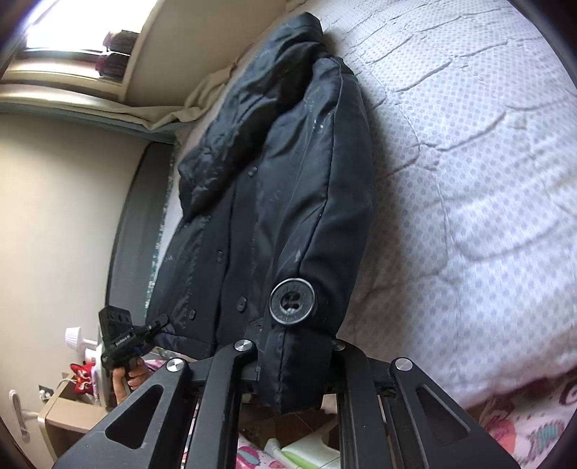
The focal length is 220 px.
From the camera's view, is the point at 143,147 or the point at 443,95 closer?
the point at 443,95

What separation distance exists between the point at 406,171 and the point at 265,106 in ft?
0.643

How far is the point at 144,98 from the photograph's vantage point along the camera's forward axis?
83.2 cm

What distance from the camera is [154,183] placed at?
3.537ft

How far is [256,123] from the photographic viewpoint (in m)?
0.249

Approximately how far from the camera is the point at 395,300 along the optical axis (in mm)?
113

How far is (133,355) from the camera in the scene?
0.298 meters

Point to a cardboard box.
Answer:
(69, 415)

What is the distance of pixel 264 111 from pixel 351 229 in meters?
0.217

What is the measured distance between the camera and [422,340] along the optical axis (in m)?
0.093

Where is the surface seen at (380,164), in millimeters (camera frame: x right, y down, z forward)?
(66, -57, 136)

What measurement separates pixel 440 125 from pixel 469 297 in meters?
0.104

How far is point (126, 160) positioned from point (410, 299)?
1454 millimetres

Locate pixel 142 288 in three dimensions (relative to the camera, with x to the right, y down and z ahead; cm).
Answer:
(-68.2, 19.4, 90.2)

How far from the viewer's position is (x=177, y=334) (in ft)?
0.991

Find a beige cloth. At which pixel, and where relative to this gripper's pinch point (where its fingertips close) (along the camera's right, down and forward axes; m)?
(201, 100), offset (-0.395, -0.732, 0.703)

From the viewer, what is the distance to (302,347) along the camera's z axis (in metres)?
0.077

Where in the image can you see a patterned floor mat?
[523,426]

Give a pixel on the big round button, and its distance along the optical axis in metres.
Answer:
(292,302), 0.083 metres

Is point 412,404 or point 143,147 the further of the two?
point 143,147

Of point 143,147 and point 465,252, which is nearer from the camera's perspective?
point 465,252
